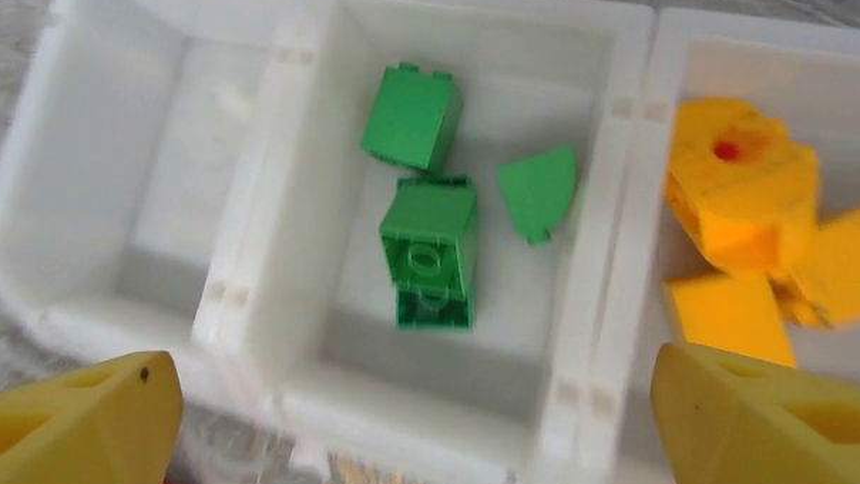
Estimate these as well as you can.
- Give the depth of the square green brick seen at (410, 131) relative to the camera. (in centimeters)
= 23
- So how far away from us is the orange lego seen at (742, 188) in this picture? (in centimeters)
= 18
- How far left or right should I steer the arm to line up with the orange lego seen at (742, 188)? (in centimeters) Use signs: + is right.
= 11
